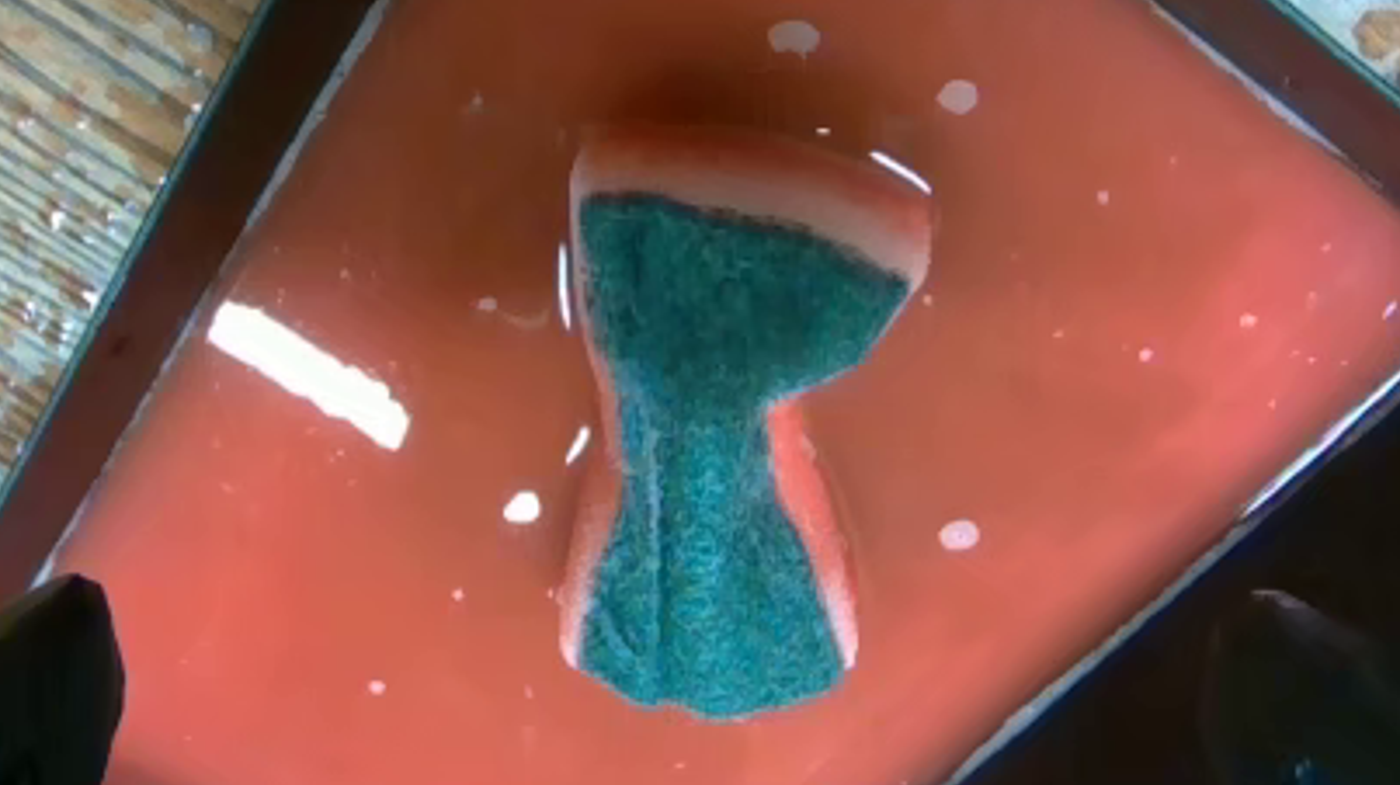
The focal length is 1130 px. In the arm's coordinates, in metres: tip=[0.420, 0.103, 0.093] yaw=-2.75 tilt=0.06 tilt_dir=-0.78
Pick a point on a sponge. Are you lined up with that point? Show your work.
Sponge: pixel (752, 241)
Where the gripper would land: (672, 297)
Error right in the picture ≈ 0.011 m
Error up in the picture ≈ 0.010 m
Picture right, in the arm's axes = (cos(yaw), sin(yaw)) = (cos(-2.75), sin(-2.75)) = (-0.924, -0.382)
Picture up, in the arm's axes = (-sin(yaw), cos(yaw)) = (0.382, -0.924)
Move = error right × picture right + error up × picture up = 0.011 × (-0.924, -0.382) + 0.010 × (0.382, -0.924) = (-0.006, -0.013) m
New position = tip + move = (0.420, 0.103) + (-0.006, -0.013) = (0.414, 0.090) m
Distance to move = √((-0.006)² + (-0.013)²) = 0.014 m
Lined up (within 0.02 m)? 0.014 < 0.02, so yes
